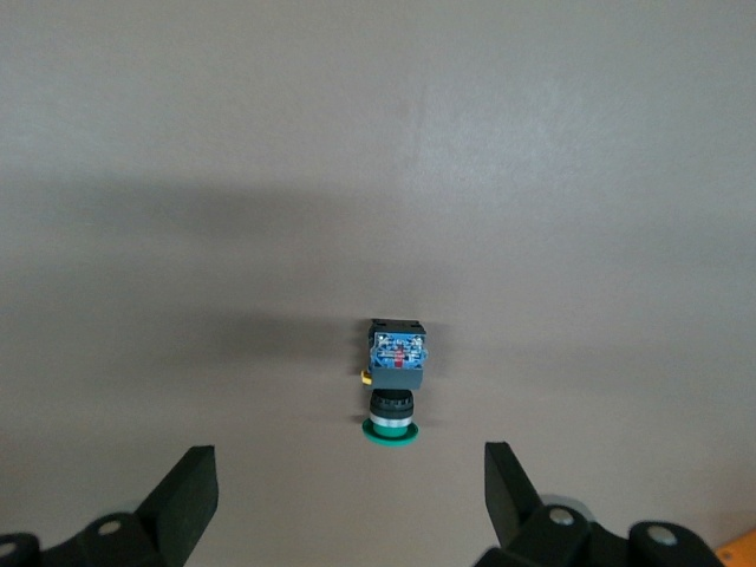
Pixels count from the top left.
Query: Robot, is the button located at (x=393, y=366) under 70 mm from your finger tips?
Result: no
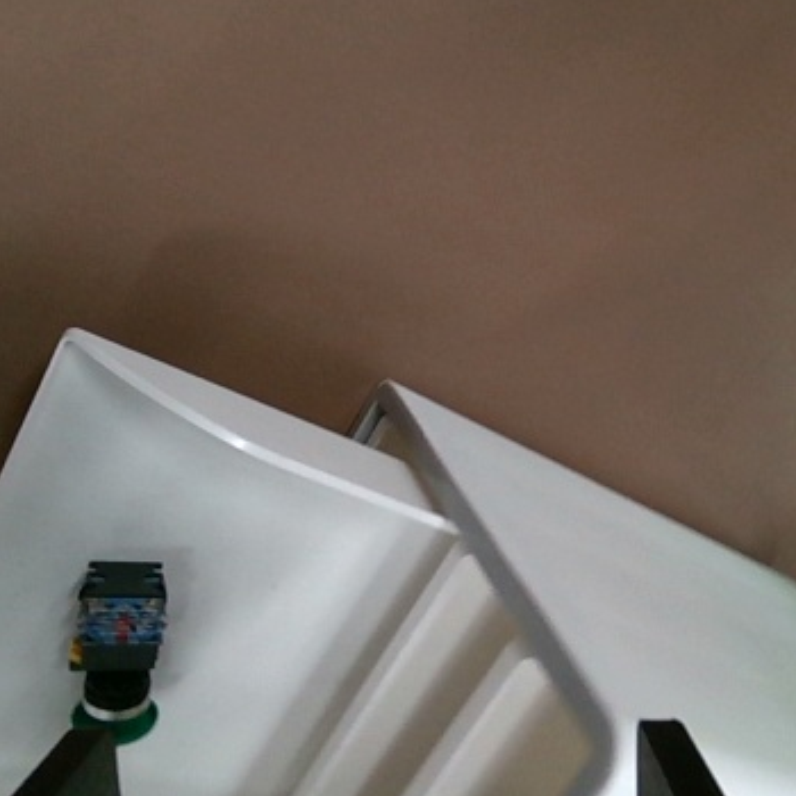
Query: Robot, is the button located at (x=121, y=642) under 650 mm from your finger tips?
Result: yes
